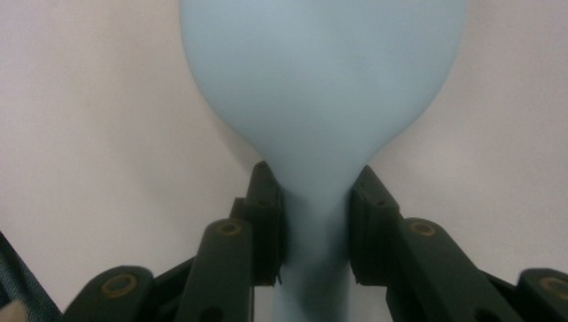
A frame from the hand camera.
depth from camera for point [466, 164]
In this image, the depth of point [466, 164] is roughly 109 millimetres.

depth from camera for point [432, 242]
In this image, the depth of point [432, 242] is roughly 63 millimetres.

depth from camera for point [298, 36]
In this image, the depth of point [298, 36] is roughly 68 millimetres.

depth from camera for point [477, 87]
In this image, the depth of point [477, 87] is roughly 107 millimetres.

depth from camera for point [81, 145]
In this image, the depth of point [81, 145] is roughly 123 millimetres.

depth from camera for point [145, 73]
In this image, the depth of point [145, 73] is roughly 118 millimetres.

